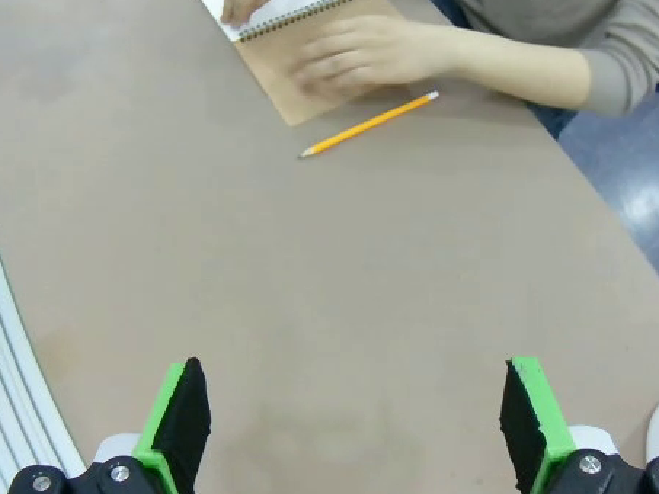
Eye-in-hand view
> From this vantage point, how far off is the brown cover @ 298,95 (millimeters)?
566
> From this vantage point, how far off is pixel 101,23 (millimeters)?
591
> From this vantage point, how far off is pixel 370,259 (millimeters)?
504
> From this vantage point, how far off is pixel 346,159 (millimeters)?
542
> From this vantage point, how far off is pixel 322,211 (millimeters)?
518
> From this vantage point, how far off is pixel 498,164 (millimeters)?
553
